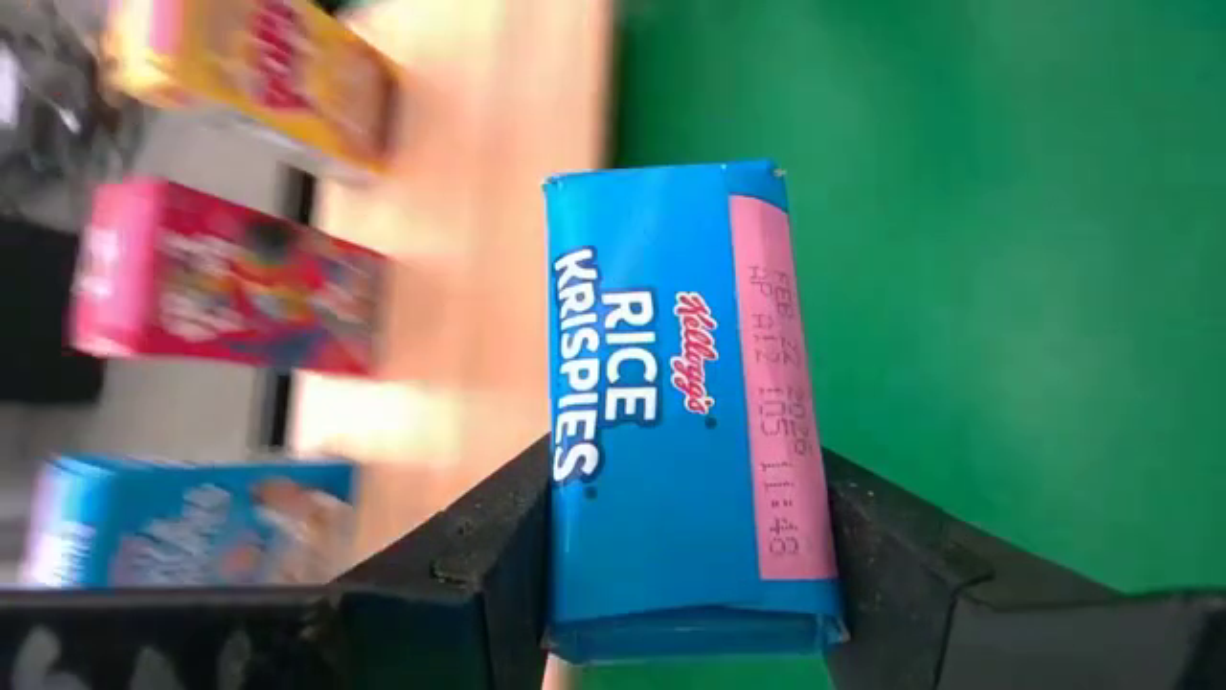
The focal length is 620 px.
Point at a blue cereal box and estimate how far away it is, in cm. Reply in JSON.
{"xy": [696, 575], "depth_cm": 7.6}
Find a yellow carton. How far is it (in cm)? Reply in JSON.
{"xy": [257, 58], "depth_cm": 29.4}
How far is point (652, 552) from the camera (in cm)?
7.8
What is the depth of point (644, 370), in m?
0.084
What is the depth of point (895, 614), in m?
0.069
